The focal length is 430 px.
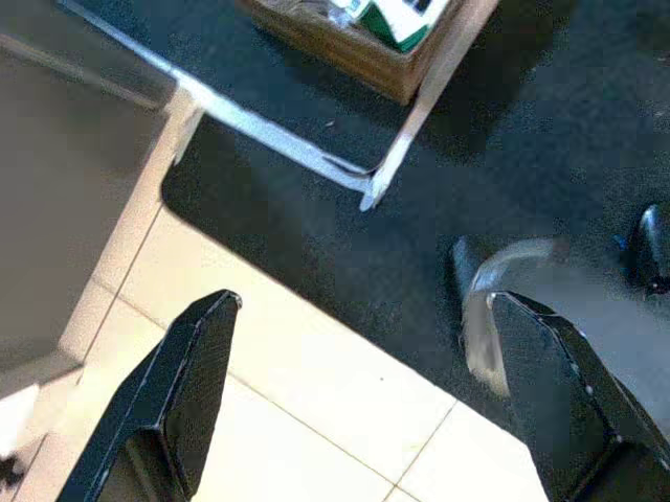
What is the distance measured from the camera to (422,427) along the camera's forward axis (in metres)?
0.66

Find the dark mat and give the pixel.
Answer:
[345, 240]

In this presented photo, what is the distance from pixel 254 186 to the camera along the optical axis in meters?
0.64

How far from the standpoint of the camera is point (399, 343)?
2.109ft

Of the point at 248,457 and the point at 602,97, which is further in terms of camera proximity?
the point at 248,457

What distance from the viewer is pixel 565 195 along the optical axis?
579 millimetres

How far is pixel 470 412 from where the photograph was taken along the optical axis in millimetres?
647

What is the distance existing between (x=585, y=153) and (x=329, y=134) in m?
0.36

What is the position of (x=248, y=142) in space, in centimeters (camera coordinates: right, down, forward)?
(-13.8, -16.4, 66.0)

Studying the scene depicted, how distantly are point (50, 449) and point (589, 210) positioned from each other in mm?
969

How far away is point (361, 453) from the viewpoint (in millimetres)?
681

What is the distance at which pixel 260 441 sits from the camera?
70.0 centimetres

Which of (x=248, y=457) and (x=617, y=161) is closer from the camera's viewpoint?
(x=617, y=161)

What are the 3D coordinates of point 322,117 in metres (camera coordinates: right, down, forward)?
(-0.023, -0.196, 0.638)

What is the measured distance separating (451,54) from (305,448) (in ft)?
2.12

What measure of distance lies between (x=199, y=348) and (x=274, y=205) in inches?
22.46

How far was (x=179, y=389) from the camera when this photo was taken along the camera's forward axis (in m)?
0.07
